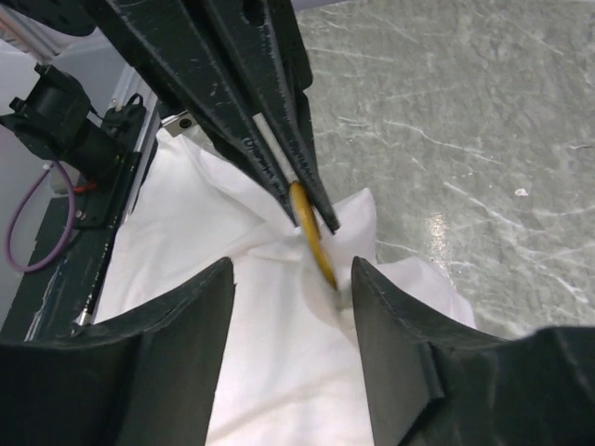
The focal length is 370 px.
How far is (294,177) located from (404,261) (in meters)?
0.23

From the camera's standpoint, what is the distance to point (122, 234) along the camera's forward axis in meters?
0.45

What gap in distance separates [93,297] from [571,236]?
0.50 m

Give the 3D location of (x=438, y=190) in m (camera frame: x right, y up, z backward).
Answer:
(0.133, 0.030, -0.363)

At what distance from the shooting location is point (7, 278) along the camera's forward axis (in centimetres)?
47.7

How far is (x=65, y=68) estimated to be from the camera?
66.0 cm

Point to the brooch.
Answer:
(311, 237)

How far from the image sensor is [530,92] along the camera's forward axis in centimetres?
37.9

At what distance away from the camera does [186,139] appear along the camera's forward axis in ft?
1.60

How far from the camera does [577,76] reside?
0.37 metres

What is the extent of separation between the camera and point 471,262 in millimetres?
326

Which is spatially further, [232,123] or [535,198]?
[535,198]

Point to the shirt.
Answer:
(279,353)

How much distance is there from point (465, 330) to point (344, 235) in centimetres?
28.5

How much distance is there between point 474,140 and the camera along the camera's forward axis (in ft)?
1.23

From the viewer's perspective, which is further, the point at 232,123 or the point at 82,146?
the point at 82,146

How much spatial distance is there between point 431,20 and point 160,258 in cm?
44.4

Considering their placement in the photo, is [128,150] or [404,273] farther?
[128,150]

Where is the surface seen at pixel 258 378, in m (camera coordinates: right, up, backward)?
(-0.042, -0.143, -0.330)
